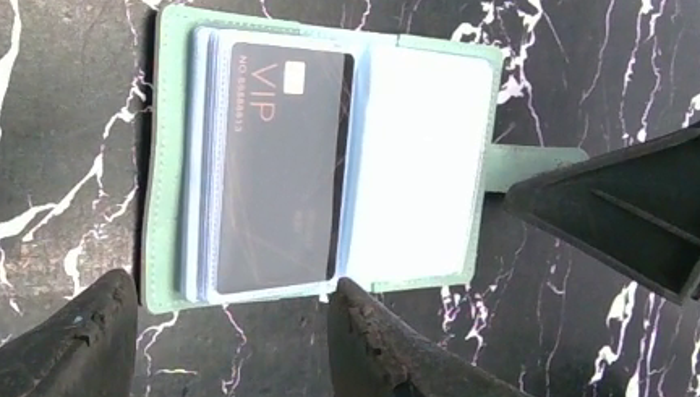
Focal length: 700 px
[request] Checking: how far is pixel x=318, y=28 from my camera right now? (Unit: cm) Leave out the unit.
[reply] 26.0
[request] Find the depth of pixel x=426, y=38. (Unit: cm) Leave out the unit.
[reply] 28.9
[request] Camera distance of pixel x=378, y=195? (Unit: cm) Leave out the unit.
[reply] 28.1
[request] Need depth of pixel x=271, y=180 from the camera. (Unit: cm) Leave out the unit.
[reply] 24.6
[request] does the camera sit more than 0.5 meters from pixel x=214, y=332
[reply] No.
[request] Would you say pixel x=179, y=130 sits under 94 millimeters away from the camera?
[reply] No.
